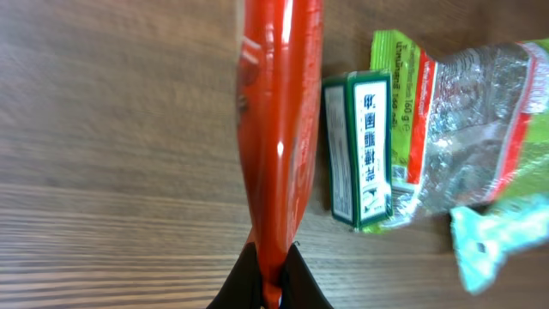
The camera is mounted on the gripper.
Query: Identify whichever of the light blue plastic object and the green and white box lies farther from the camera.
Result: The light blue plastic object.
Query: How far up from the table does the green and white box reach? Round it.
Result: 3 cm.
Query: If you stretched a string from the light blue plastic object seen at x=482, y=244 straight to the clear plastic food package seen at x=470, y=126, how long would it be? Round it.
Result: 11 cm.
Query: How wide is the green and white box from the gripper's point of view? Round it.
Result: 4 cm.
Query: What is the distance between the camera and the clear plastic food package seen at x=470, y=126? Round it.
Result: 18 cm.
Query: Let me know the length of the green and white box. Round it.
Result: 9 cm.
